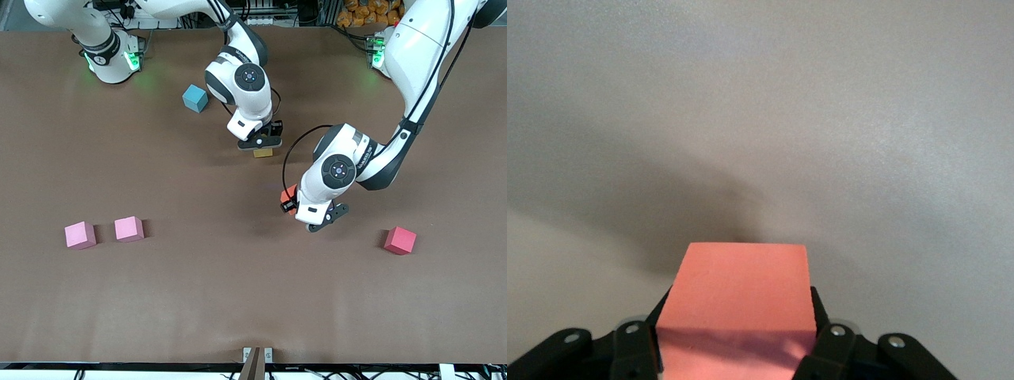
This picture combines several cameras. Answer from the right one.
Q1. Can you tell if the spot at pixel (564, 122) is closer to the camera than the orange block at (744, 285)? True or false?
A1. false

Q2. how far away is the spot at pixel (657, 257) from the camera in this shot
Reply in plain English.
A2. Roughly 214 millimetres from the viewpoint.

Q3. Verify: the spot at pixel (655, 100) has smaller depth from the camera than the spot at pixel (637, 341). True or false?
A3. false

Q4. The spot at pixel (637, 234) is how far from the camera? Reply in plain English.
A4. I'd estimate 208 millimetres.

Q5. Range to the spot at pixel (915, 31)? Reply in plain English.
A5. The spot at pixel (915, 31) sits about 173 millimetres away.

